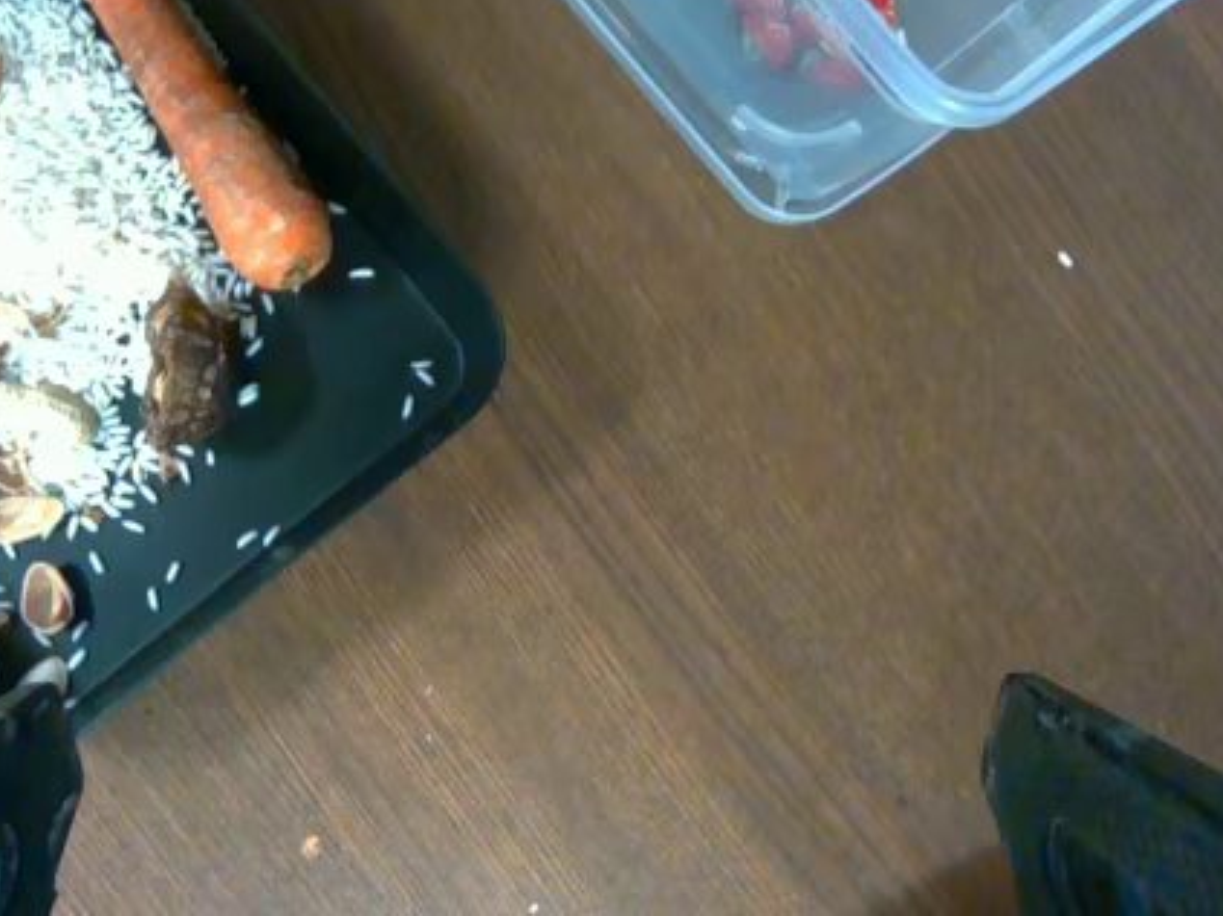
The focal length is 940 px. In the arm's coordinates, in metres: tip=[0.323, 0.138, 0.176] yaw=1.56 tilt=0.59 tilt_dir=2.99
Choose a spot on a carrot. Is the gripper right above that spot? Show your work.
Carrot: at (264, 212)
Spot straight below the gripper: (474, 588)
Offset right in the picture: about -0.059 m
Offset up in the picture: about 0.101 m
Picture right, in the arm's axes = (cos(yaw), sin(yaw)) = (cos(1.56), sin(1.56)) = (0.011, 1.000)
Picture up, in the arm's axes = (-sin(yaw), cos(yaw)) = (-1.000, 0.011)
Move = offset right * picture right + offset up * picture up = -0.059 * (0.011, 1.000) + 0.101 * (-1.000, 0.011) = (-0.102, -0.058) m
New position = tip + move = (0.323, 0.138) + (-0.102, -0.058) = (0.221, 0.080) m
Distance to move = sqrt((-0.102)^2 + (-0.058)^2) = 0.117 m
Lined up (within 0.02 m)? 0.117 >= 0.02, so no
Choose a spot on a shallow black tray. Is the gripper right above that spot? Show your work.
Shallow black tray: at (322, 443)
Spot straight below the gripper: (474, 588)
Offset right in the picture: about -0.045 m
Offset up in the picture: about 0.043 m
Picture right, in the arm's axes = (cos(yaw), sin(yaw)) = (cos(1.56), sin(1.56)) = (0.011, 1.000)
Picture up, in the arm's axes = (-sin(yaw), cos(yaw)) = (-1.000, 0.011)
Move = offset right * picture right + offset up * picture up = -0.045 * (0.011, 1.000) + 0.043 * (-1.000, 0.011) = (-0.043, -0.045) m
New position = tip + move = (0.323, 0.138) + (-0.043, -0.045) = (0.280, 0.093) m
Distance to move = sqrt((-0.043)^2 + (-0.045)^2) = 0.062 m
Lined up (within 0.02 m)? 0.062 >= 0.02, so no
